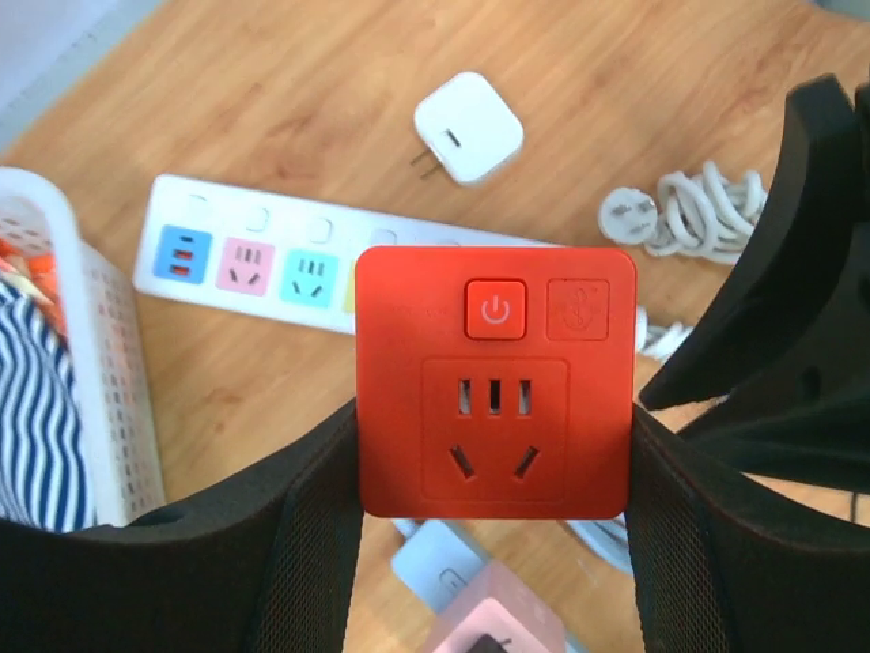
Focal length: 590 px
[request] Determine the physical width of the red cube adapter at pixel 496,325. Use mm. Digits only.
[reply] 57
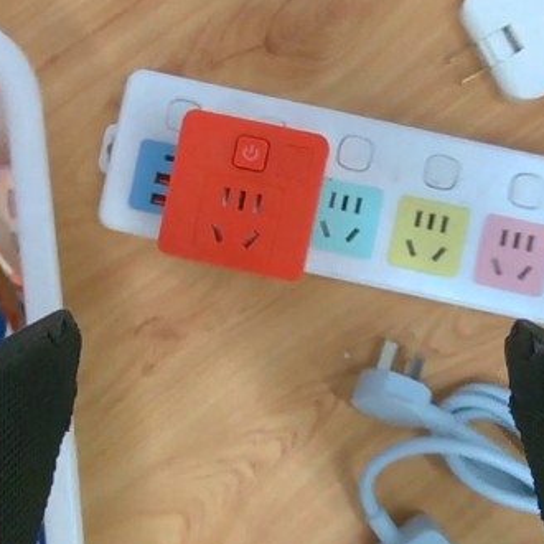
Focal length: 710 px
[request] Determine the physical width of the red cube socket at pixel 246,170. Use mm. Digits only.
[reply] 58
